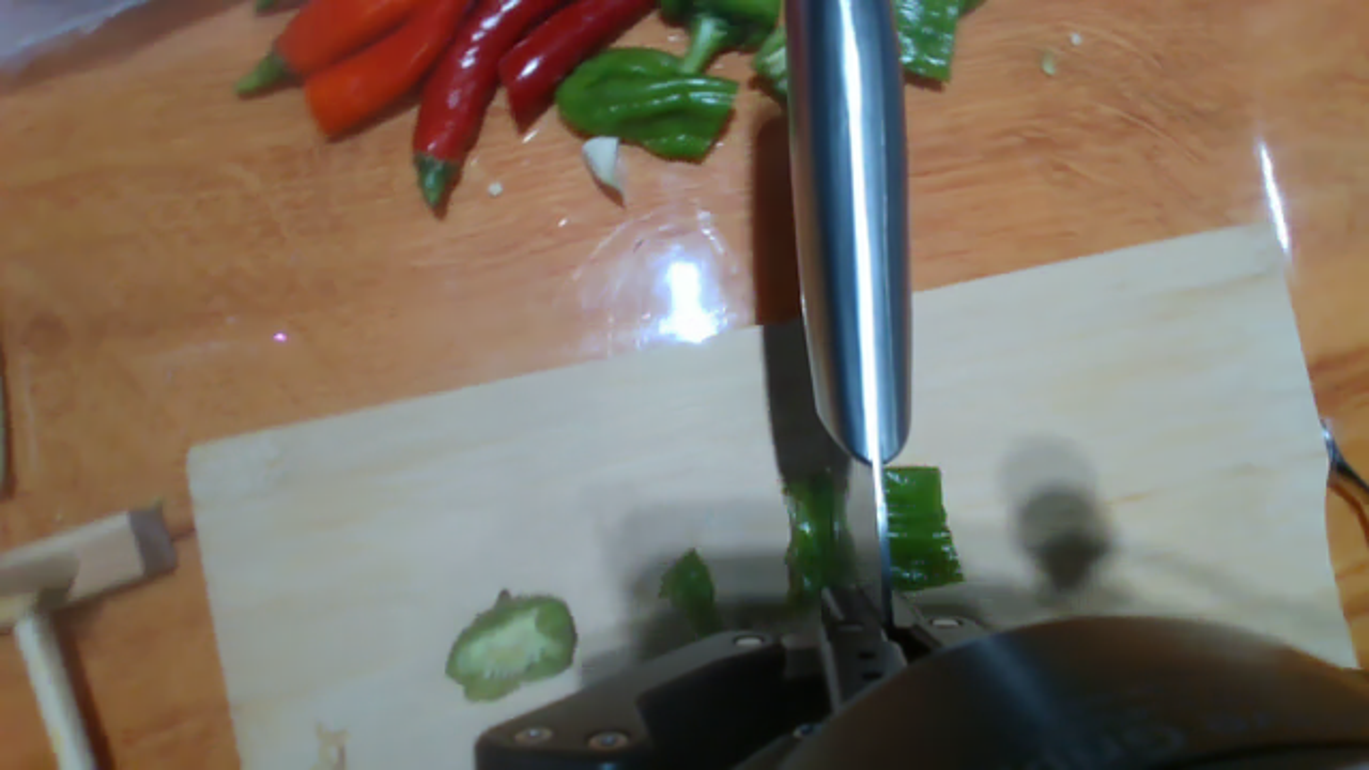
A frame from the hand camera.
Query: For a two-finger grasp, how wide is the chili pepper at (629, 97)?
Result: 28 mm
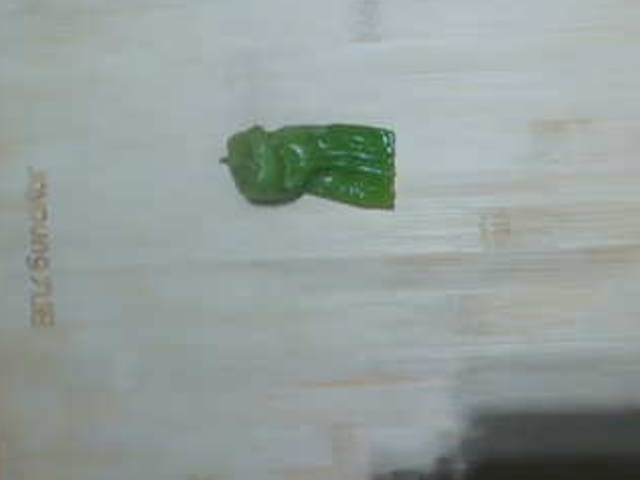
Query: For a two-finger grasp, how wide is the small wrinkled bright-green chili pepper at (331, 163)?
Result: 29 mm
